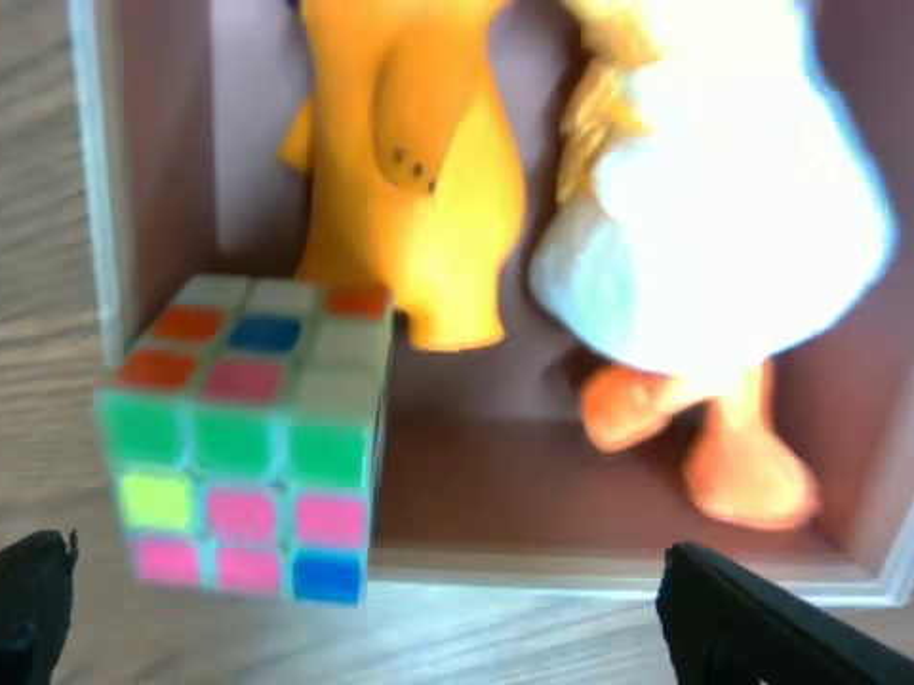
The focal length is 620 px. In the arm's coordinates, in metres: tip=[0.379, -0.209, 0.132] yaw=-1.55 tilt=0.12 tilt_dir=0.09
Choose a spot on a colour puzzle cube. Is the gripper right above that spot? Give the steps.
Colour puzzle cube: at (238, 406)
Going straight down, the gripper lands at: (366, 468)
Offset right in the picture ≈ -0.025 m
Offset up in the picture ≈ 0.012 m
Picture right, in the arm's axes = (cos(yaw), sin(yaw)) = (cos(-1.55), sin(-1.55)) = (0.021, -1.000)
Picture up, in the arm's axes = (-sin(yaw), cos(yaw)) = (1.000, 0.021)
Move = offset right × picture right + offset up × picture up = -0.025 × (0.021, -1.000) + 0.012 × (1.000, 0.021) = (0.011, 0.025) m
Goal = tip + move = (0.379, -0.209) + (0.011, 0.025) = (0.390, -0.184) m
Distance to move = √(0.011² + 0.025²) = 0.027 m
Lined up (within 0.02 m)? 0.027 ≥ 0.02, so no
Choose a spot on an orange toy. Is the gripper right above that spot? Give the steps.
Orange toy: at (398, 141)
Going straight down, the gripper lands at: (366, 468)
Offset right in the picture ≈ 0.006 m
Offset up in the picture ≈ 0.060 m
Picture right, in the arm's axes = (cos(yaw), sin(yaw)) = (cos(-1.55), sin(-1.55)) = (0.021, -1.000)
Picture up, in the arm's axes = (-sin(yaw), cos(yaw)) = (1.000, 0.021)
Move = offset right × picture right + offset up × picture up = 0.006 × (0.021, -1.000) + 0.060 × (1.000, 0.021) = (0.060, -0.005) m
Goal = tip + move = (0.379, -0.209) + (0.060, -0.005) = (0.439, -0.214) m
Distance to move = √(0.060² + (-0.005)²) = 0.060 m
Lined up (within 0.02 m)? 0.060 ≥ 0.02, so no
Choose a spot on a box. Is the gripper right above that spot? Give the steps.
Box: at (513, 512)
Going straight down, the gripper lands at: (366, 468)
Offset right in the picture ≈ 0.044 m
Offset up in the picture ≈ -0.047 m
Picture right, in the arm's axes = (cos(yaw), sin(yaw)) = (cos(-1.55), sin(-1.55)) = (0.021, -1.000)
Picture up, in the arm's axes = (-sin(yaw), cos(yaw)) = (1.000, 0.021)
Move = offset right × picture right + offset up × picture up = 0.044 × (0.021, -1.000) + (-0.047) × (1.000, 0.021) = (-0.046, -0.045) m
Goal = tip + move = (0.379, -0.209) + (-0.046, -0.045) = (0.333, -0.254) m
Distance to move = √((-0.046)² + (-0.045)²) = 0.064 m
Lined up (within 0.02 m)? 0.064 ≥ 0.02, so no
